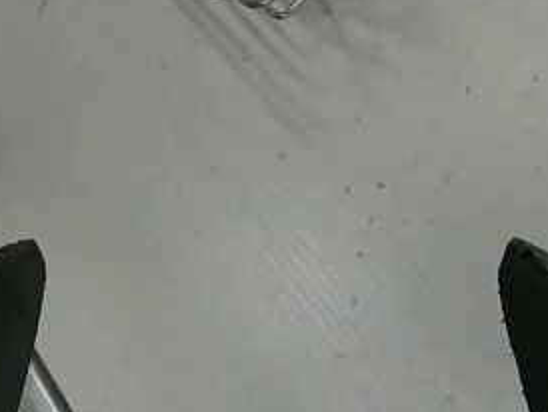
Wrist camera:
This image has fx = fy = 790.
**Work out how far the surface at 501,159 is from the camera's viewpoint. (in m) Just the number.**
0.332

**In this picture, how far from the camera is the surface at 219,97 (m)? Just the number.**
0.392

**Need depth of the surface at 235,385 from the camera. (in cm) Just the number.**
36.4

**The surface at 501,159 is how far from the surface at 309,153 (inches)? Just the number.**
3.4

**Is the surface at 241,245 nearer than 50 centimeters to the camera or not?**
yes

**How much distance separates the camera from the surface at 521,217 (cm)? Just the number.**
32.5

